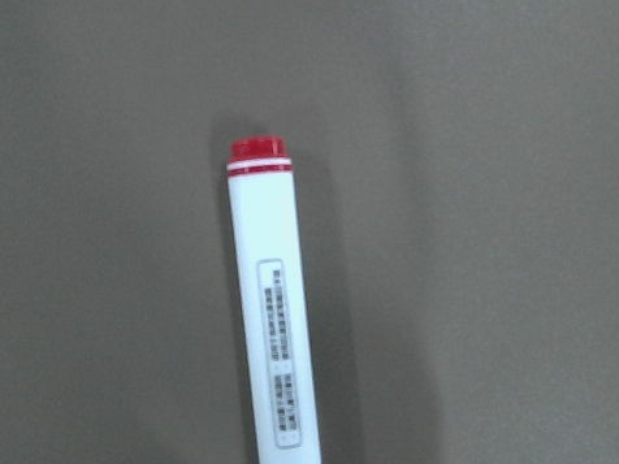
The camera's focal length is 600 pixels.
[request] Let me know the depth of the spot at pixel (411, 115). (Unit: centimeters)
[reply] 15.7 cm
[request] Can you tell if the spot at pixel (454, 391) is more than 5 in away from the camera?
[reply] yes
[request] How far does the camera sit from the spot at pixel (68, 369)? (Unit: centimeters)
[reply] 15.4 cm
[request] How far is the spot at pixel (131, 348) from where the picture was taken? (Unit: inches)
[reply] 6.1 in
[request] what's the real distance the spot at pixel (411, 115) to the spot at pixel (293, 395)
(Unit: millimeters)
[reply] 77 mm
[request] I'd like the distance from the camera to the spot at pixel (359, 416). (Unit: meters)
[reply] 0.157 m
